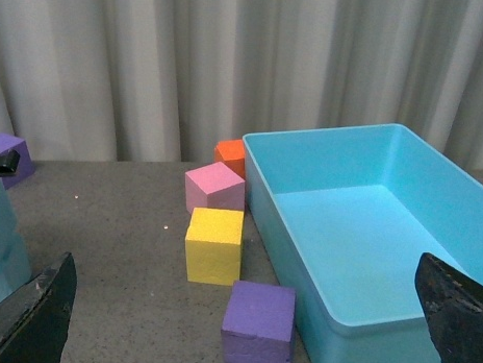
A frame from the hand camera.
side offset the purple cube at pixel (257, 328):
36 millimetres to the right.
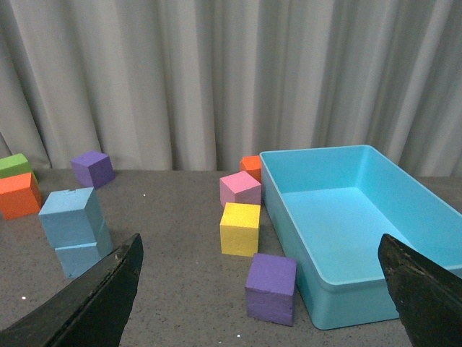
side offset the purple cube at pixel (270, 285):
38 millimetres to the right.
